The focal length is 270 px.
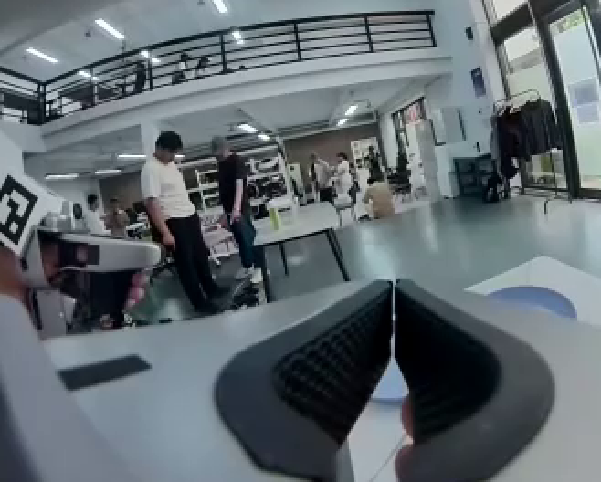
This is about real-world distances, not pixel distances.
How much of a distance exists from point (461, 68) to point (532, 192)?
8.133 ft

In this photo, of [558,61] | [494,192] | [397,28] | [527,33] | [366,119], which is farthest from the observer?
[366,119]

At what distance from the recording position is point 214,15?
398.2 cm

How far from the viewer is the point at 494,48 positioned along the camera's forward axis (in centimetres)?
272.4

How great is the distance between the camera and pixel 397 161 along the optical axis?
5.53 m

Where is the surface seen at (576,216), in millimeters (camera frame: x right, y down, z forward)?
(2889, -35, 2035)

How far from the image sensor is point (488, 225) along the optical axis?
284.6 centimetres

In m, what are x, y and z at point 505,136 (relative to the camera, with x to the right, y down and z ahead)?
(2.652, -1.268, 2.752)

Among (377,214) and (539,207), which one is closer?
(539,207)

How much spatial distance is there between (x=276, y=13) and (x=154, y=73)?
234.7 cm

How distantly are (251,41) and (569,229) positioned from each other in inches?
210.01

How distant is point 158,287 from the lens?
4.07 meters

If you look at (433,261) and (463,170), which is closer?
(433,261)

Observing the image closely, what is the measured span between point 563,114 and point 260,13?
16.937ft

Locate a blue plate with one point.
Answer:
(537, 303)

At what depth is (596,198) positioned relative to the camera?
2.02m

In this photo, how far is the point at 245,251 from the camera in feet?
10.61

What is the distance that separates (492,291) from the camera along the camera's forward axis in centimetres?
68.1
